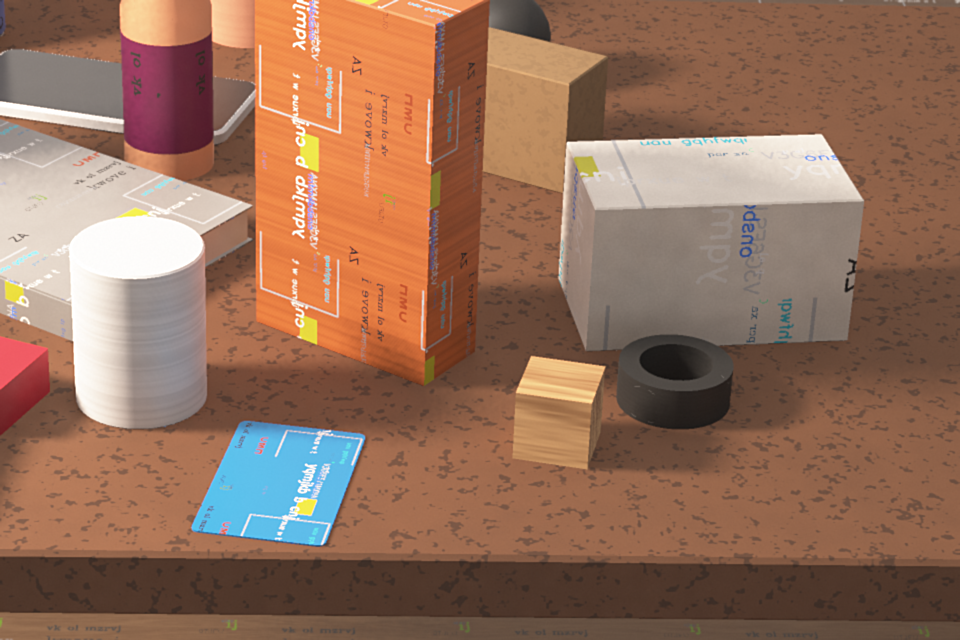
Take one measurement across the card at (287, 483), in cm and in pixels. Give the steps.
Actual size ≈ 5.4 cm
Edge pixels: (215, 475), (345, 491)
Apparent size = sqrt((345 - 215)^2 + (491 - 475)^2) = 131 px
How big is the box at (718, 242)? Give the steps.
Actual size ≈ 13.9 cm
Edge pixels: (560, 247), (859, 238)
Apparent size = sqrt((859 - 560)^2 + (247 - 238)^2) = 299 px
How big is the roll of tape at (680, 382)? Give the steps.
Actual size ≈ 4.9 cm
Edge pixels: (618, 376), (731, 387)
Apparent size = sqrt((731 - 618)^2 + (387 - 376)^2) = 114 px
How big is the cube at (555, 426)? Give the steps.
Actual size ≈ 4.4 cm
Edge pixels: (551, 463), (565, 361)
Apparent size = sqrt((565 - 551)^2 + (463 - 361)^2) = 103 px
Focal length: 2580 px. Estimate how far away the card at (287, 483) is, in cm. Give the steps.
Depth = focal length * actual size / apparent size = 2580 * 5.4 / 131 = 106.4 cm
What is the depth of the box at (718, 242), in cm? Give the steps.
Depth = focal length * actual size / apparent size = 2580 * 13.9 / 299 = 119.9 cm
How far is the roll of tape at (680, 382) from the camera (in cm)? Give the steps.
Depth = focal length * actual size / apparent size = 2580 * 4.9 / 114 = 110.9 cm
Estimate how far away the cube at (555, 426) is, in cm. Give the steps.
Depth = focal length * actual size / apparent size = 2580 * 4.4 / 103 = 110.2 cm
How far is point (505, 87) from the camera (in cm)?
128.7
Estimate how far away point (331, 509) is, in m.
1.033
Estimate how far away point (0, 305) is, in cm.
116.4
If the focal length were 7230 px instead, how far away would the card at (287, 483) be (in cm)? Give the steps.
Depth = focal length * actual size / apparent size = 7230 * 5.4 / 131 = 298.0 cm
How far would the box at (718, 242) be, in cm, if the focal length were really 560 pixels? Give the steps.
Depth = focal length * actual size / apparent size = 560 * 13.9 / 299 = 26.0 cm
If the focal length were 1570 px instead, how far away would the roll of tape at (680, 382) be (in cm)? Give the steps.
Depth = focal length * actual size / apparent size = 1570 * 4.9 / 114 = 67.5 cm
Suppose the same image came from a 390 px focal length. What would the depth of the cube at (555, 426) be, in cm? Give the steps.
Depth = focal length * actual size / apparent size = 390 * 4.4 / 103 = 16.7 cm
